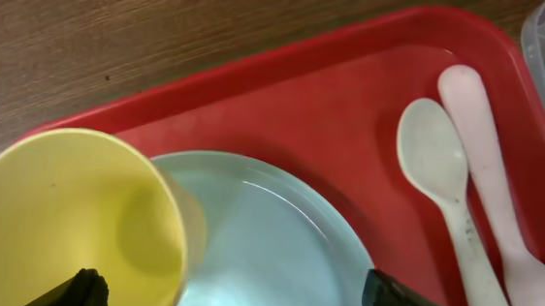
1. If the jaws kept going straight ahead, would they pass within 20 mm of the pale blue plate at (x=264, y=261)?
Nope
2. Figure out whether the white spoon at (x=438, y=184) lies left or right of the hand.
Right
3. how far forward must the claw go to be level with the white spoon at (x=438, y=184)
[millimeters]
Approx. 70 mm
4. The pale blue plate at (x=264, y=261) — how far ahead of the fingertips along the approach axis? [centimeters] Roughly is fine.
Approx. 6 cm
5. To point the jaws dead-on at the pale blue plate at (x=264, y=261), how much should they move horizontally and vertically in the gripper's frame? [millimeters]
17 mm right, 47 mm down
